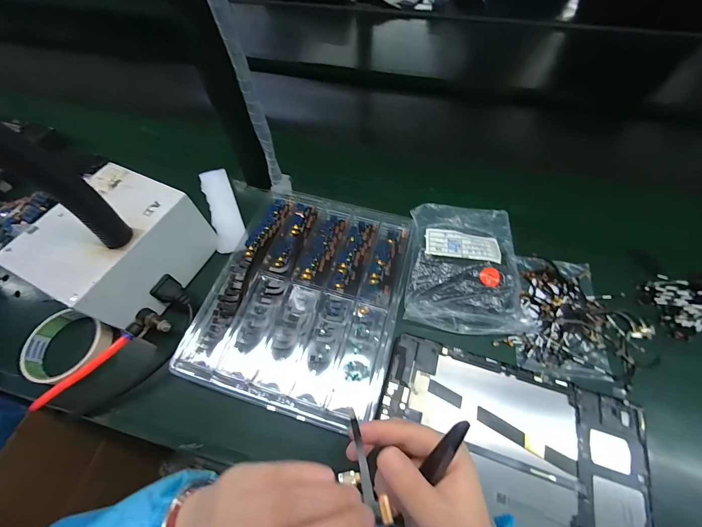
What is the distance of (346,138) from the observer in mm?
1068

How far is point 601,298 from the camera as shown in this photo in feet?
1.21

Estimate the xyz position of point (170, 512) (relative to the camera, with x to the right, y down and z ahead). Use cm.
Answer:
(-11.7, 16.1, 19.1)

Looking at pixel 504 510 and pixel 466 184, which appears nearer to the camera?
pixel 504 510

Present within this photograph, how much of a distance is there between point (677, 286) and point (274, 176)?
544 millimetres

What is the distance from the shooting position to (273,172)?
42.9 cm

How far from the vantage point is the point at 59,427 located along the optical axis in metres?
0.56

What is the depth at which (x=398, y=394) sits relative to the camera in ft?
0.97

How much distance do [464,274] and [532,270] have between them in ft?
0.32

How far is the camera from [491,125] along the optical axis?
1.04 metres

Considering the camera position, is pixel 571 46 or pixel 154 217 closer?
pixel 154 217

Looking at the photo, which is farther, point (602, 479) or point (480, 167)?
point (480, 167)

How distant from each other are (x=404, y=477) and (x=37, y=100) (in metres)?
1.59

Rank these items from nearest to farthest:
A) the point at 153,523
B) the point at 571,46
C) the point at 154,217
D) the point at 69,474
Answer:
the point at 153,523, the point at 154,217, the point at 69,474, the point at 571,46

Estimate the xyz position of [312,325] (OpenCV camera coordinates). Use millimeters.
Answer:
(-45, 71, 341)

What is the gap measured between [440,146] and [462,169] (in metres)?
0.12

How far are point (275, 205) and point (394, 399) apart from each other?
0.973ft

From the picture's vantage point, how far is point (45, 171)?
0.22 metres

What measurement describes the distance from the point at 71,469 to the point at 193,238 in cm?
62.2

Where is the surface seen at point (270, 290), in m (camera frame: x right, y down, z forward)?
(-0.098, 0.033, 0.359)

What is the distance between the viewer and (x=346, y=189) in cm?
116.5

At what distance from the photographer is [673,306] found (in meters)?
0.36

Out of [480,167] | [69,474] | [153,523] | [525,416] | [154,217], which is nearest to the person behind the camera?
[153,523]
